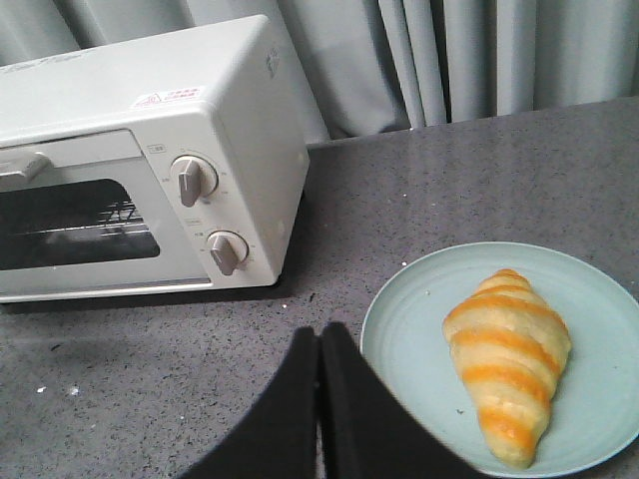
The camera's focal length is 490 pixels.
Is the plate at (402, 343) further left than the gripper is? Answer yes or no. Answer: No
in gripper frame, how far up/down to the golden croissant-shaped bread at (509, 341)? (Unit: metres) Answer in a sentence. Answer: The gripper's vertical error to the golden croissant-shaped bread at (509, 341), expressed in its own frame, is 0.113m down.
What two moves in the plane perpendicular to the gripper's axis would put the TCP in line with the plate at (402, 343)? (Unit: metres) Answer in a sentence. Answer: To center the plate at (402, 343) on the tool axis, the gripper moves 0.067m right and 0.153m down.
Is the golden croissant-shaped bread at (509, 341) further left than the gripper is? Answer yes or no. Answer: No
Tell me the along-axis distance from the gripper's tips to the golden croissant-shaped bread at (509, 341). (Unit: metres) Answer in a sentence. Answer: The fingertips would draw level with the golden croissant-shaped bread at (509, 341) after a forward move of 0.177m.
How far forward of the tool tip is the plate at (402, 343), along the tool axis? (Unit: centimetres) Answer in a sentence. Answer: In the gripper's forward direction, the gap from the tips to the plate at (402, 343) measures 23.6cm.
